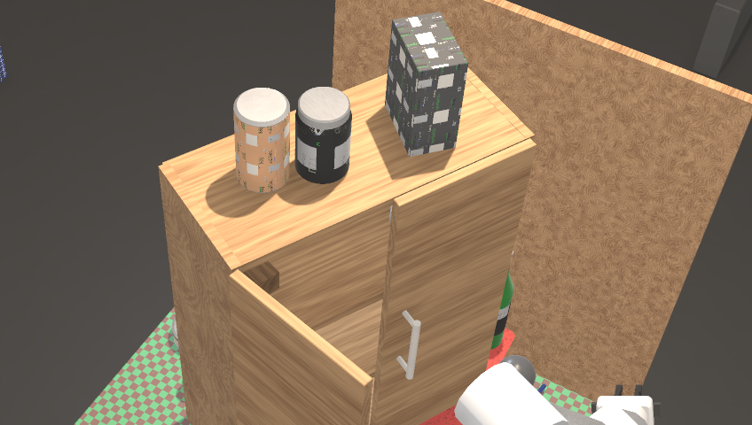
Find the distance between the jar at pixel (323,135) and the camera. Answer in metres. No need to be exact.
=> It's about 1.4 meters away.
distance from camera to the can at pixel (262,139)? Answer in metres. No need to be exact.
=> Depth: 1.4 meters.
Which is the more distant of the box at pixel (425,83) and point (684,322)?
=> That's point (684,322).
